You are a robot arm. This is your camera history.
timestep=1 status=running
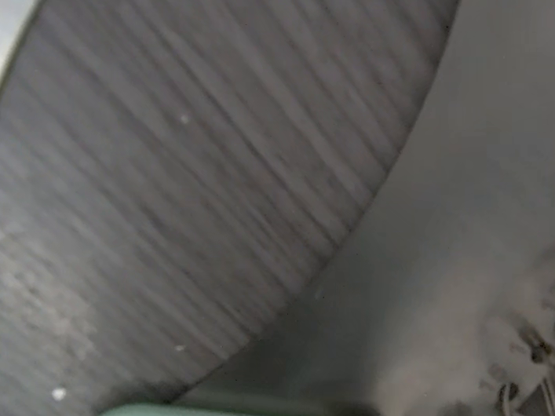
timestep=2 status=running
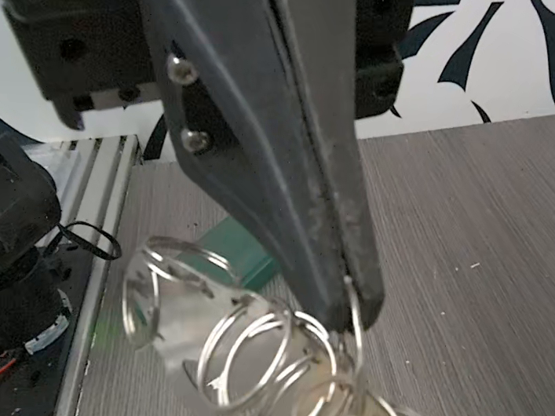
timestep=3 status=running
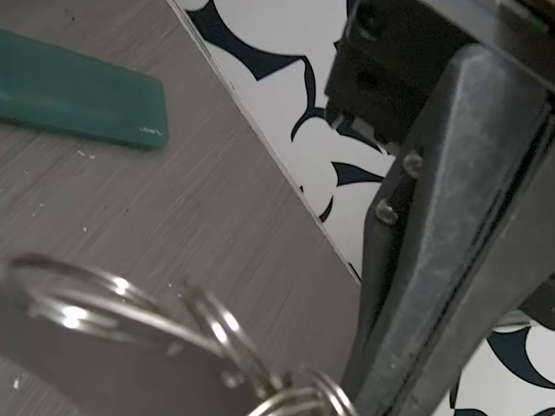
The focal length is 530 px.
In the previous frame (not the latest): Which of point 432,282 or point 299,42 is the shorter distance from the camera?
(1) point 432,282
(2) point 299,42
2
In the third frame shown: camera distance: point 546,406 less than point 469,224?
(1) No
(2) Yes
1
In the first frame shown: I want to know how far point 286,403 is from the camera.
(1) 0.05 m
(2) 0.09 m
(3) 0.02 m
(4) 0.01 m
2
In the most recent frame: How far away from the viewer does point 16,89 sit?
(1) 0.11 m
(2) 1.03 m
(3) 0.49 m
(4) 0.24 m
3
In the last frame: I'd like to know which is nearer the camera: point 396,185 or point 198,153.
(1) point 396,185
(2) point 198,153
1
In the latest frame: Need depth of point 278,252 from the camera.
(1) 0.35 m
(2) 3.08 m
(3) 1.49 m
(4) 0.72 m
4
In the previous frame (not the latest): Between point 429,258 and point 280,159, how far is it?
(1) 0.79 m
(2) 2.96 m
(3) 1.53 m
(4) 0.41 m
4
